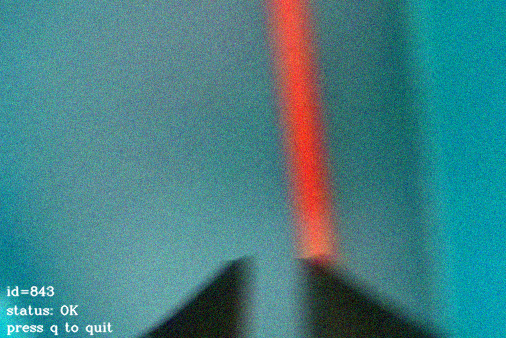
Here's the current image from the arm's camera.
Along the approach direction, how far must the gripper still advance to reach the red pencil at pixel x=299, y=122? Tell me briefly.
2.6cm more.
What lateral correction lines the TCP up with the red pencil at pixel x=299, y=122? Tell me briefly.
0.8cm right, roughly.
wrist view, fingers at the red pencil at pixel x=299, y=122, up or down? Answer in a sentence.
Shift up.
